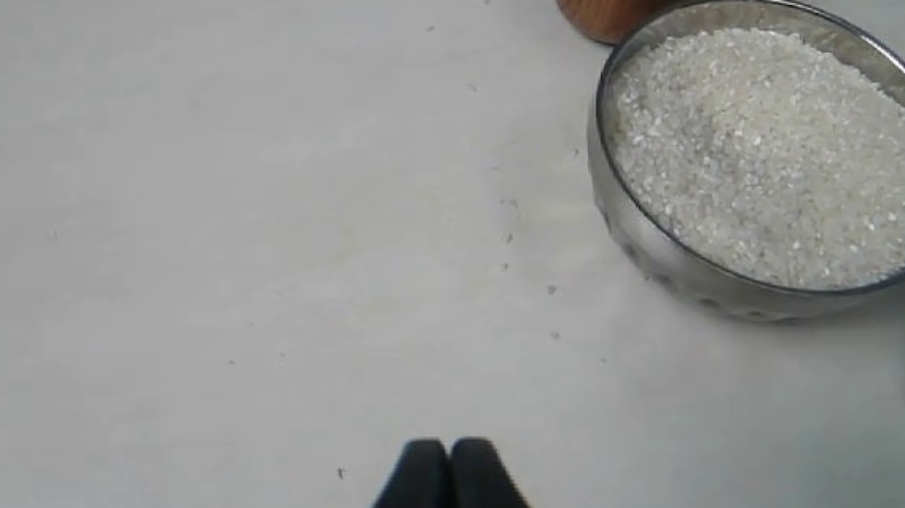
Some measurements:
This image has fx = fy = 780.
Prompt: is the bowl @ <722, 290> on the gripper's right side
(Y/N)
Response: Y

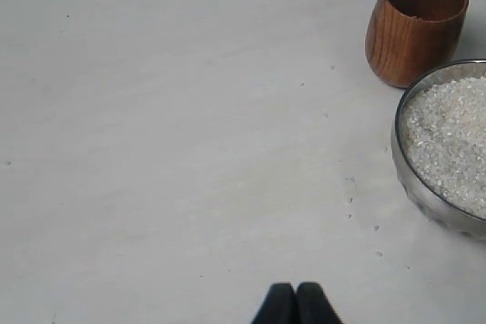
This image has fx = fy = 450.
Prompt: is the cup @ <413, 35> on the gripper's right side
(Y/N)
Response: Y

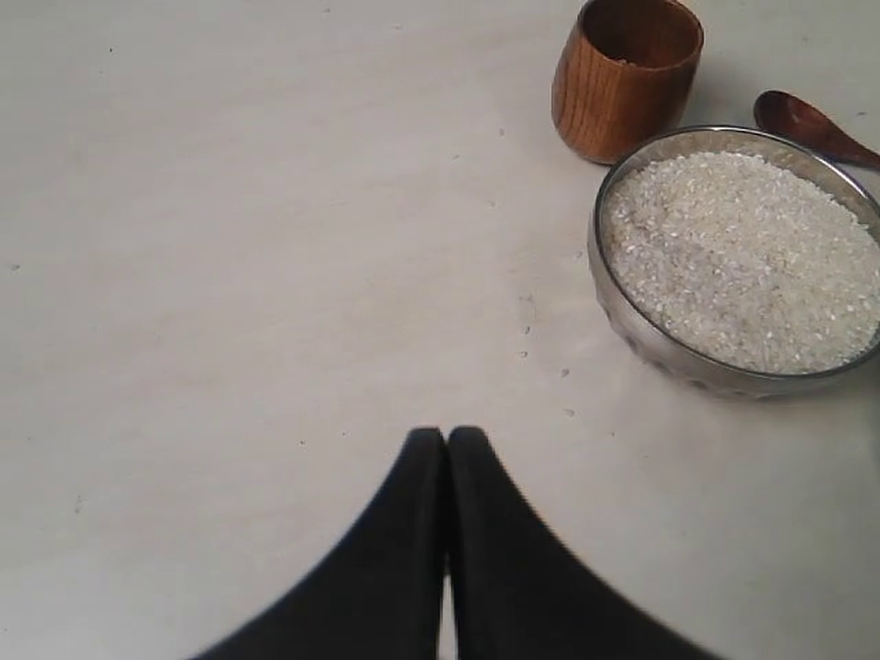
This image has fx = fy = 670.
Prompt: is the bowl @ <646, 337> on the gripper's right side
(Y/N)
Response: Y

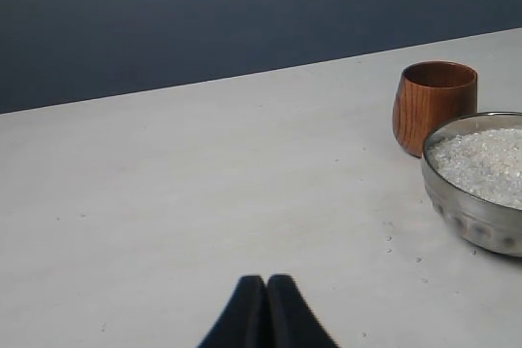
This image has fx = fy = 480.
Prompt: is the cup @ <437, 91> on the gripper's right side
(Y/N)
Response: Y

